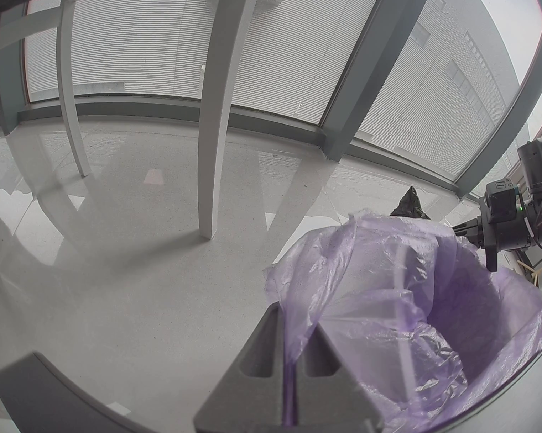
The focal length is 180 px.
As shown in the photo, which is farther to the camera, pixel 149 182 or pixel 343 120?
pixel 343 120

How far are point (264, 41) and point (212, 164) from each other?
577mm

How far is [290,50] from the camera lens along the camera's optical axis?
0.490 metres

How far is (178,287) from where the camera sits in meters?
0.275

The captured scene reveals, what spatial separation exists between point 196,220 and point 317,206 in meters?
0.314

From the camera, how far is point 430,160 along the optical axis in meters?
0.937

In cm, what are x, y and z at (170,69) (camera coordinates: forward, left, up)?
(49.3, 37.1, 51.4)

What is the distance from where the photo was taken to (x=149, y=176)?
398 mm

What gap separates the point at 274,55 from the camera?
504 mm

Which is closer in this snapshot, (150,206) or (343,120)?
(150,206)

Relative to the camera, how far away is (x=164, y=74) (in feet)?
1.655

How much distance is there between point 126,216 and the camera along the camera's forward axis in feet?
1.049

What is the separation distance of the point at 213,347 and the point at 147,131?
2.048ft

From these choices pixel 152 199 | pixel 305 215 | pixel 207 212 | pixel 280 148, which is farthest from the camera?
pixel 280 148

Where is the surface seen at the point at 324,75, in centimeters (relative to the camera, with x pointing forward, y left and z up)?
(56.5, -19.4, 53.2)

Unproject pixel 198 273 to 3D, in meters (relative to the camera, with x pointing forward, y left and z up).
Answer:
(0.301, 0.124, -0.097)

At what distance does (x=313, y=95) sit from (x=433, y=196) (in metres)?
0.940

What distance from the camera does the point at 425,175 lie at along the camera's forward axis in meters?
0.959

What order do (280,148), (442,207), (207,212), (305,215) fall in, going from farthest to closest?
1. (442,207)
2. (280,148)
3. (305,215)
4. (207,212)

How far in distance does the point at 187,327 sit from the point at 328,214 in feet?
1.365

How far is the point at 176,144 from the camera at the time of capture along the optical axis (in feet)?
1.644

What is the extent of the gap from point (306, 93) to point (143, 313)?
814mm

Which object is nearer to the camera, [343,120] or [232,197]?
[232,197]
